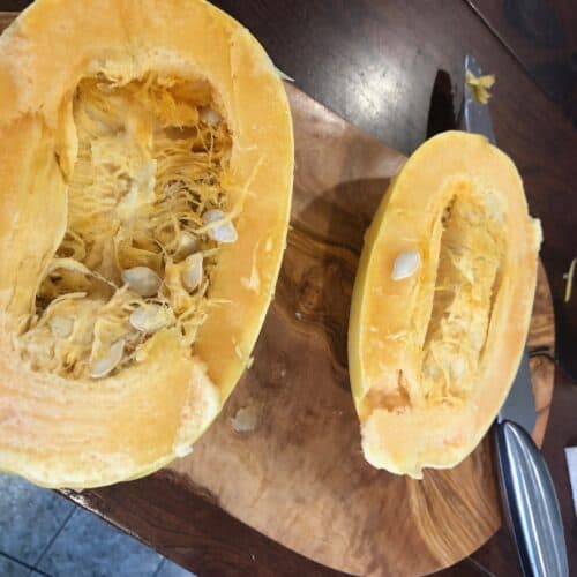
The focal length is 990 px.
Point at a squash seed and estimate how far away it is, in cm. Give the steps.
Location: (109, 360)
Opposite edges: (92, 377), (124, 339)
Size in the image = √((124 − 92)² + (377 − 339)²) = 50 px
Actual size ≈ 1.9 cm
Depth = focal length × actual size ÷ size in the image = 990 × 1.9 ÷ 50 = 37.6 cm
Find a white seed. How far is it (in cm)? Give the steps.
Location: (151, 317)
Opposite edges: (129, 320), (173, 315)
Size in the image = √((173 − 129)² + (320 − 315)²) = 44 px
Actual size ≈ 1.8 cm
Depth = focal length × actual size ÷ size in the image = 990 × 1.8 ÷ 44 = 40.5 cm
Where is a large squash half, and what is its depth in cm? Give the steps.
Location: (442, 305)
Opposite edges: (411, 474), (473, 135)
Size in the image = √((473 − 411)² + (474 − 135)²) = 345 px
Actual size ≈ 16.5 cm
Depth = focal length × actual size ÷ size in the image = 990 × 16.5 ÷ 345 = 47.3 cm
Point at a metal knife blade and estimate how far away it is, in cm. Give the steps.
Location: (522, 380)
Opposite edges: (470, 58), (525, 428)
Size in the image = √((525 − 470)² + (428 − 58)²) = 374 px
Actual size ≈ 20.3 cm
Depth = focal length × actual size ÷ size in the image = 990 × 20.3 ÷ 374 = 53.7 cm
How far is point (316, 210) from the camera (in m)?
0.493
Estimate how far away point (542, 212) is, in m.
0.606
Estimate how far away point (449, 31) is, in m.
0.574
